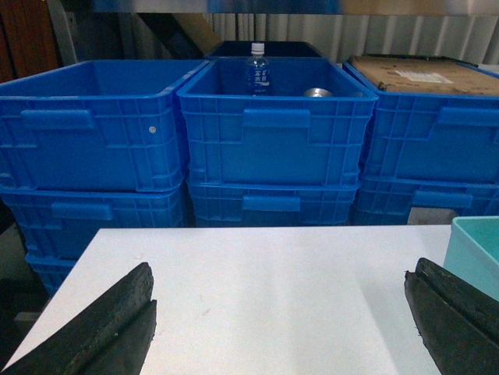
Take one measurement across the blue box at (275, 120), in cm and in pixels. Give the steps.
Actual size ≈ 28.9 cm
Edges: (186, 119), (367, 122)
Size in the image = √((367 − 186)² + (122 − 119)²) = 181 px
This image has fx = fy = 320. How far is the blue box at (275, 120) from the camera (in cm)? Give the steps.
Depth = focal length × actual size / size in the image = 320 × 28.9 / 181 = 51.1 cm
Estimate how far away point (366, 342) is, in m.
0.357
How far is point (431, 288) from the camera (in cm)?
9.1
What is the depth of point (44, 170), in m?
0.517
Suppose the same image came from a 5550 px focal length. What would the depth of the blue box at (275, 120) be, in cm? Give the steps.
Depth = focal length × actual size / size in the image = 5550 × 28.9 / 181 = 886.2 cm
